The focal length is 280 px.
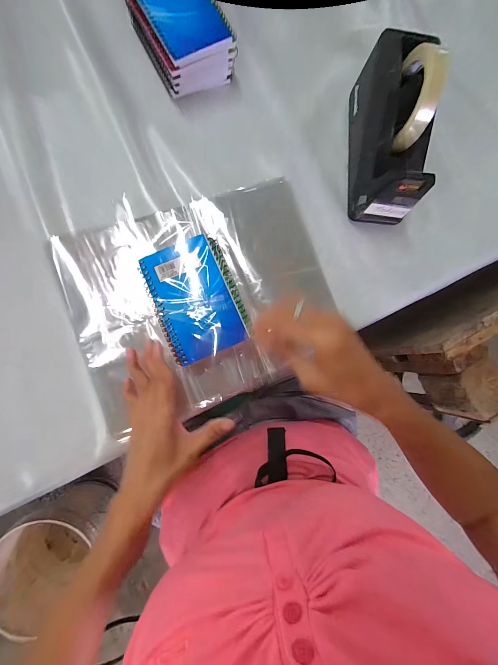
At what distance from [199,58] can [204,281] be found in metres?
0.288

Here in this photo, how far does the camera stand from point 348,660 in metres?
0.142

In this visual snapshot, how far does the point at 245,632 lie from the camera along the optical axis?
0.558 ft

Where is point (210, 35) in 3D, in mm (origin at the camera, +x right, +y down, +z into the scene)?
(-48, -368, 347)

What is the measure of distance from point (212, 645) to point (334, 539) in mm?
100

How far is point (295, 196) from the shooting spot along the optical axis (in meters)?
0.397

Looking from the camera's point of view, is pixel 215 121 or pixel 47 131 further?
pixel 215 121

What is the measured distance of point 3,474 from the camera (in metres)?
0.325

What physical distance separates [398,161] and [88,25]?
18.26 inches

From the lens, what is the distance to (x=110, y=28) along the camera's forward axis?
39.4cm

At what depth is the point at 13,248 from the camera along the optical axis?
35.1 centimetres

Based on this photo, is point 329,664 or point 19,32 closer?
point 329,664

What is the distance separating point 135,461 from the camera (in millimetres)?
276

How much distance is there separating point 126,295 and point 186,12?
14.05 inches

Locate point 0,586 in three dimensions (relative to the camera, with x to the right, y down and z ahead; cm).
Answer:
(-70.8, 72.3, 79.7)

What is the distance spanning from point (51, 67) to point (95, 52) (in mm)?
63

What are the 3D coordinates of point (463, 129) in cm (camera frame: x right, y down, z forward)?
(31.3, -29.5, 40.7)

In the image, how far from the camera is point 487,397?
0.455 meters

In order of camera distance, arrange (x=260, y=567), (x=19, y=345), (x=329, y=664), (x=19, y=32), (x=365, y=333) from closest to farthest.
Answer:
(x=329, y=664), (x=260, y=567), (x=19, y=345), (x=19, y=32), (x=365, y=333)

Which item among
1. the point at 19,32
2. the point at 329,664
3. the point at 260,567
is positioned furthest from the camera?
the point at 19,32

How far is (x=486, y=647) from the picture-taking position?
135 millimetres

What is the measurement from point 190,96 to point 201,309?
322 mm
